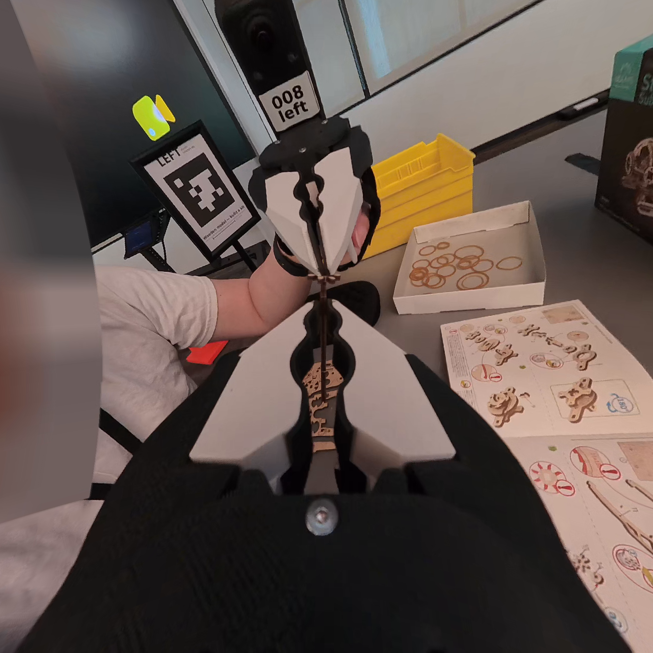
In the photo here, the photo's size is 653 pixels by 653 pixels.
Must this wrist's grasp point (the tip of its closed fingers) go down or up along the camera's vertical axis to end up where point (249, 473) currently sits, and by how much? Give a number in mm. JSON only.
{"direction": "down", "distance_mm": 45}

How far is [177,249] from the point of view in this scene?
105.51 inches

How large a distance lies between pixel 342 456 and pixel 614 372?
248 mm

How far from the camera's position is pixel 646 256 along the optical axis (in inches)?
11.72

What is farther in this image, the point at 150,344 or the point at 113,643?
the point at 150,344

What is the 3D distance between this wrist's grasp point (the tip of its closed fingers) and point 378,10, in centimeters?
293.8

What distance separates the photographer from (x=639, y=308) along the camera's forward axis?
26.4cm

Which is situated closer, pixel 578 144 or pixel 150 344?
pixel 150 344

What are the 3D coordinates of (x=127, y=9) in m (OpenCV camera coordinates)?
(-0.723, -1.154, 0.996)

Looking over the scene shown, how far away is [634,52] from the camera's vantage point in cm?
25.7

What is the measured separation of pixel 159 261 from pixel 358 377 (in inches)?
82.32

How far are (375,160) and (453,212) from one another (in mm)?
2424

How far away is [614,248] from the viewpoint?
0.321 meters

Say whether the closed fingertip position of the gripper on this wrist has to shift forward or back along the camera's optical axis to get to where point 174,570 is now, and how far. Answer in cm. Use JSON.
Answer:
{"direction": "back", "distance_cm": 10.9}

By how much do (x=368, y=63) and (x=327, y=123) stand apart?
2765 mm

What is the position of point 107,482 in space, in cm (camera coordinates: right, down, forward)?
(-24.9, 17.8, 31.1)

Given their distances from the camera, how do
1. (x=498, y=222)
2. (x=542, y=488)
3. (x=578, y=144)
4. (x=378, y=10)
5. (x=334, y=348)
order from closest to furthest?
(x=334, y=348)
(x=542, y=488)
(x=498, y=222)
(x=578, y=144)
(x=378, y=10)

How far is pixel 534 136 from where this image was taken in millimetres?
2194

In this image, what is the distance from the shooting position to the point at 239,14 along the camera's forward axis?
0.516 ft

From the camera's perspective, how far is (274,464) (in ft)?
0.226

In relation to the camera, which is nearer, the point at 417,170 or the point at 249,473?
the point at 249,473

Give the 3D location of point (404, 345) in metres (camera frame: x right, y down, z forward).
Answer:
(0.102, 0.025, 0.359)

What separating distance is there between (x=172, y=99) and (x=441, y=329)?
1506mm

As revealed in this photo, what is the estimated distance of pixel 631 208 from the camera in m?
0.315

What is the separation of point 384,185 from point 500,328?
45.8 cm

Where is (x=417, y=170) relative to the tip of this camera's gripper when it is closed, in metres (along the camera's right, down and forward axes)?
(0.204, -0.332, 0.453)

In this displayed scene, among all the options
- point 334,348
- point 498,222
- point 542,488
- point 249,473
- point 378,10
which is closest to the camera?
point 249,473
